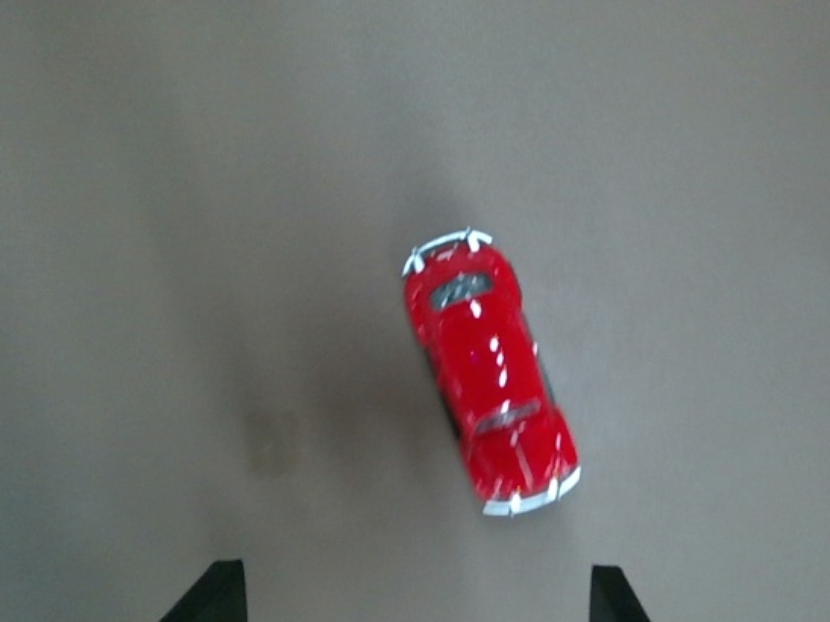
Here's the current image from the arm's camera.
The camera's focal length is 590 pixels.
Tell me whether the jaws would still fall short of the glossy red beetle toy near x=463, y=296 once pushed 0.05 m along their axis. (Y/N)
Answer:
Y
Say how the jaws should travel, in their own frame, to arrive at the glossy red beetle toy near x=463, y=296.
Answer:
right: 0.012 m; up: 0.079 m; forward: 0.069 m
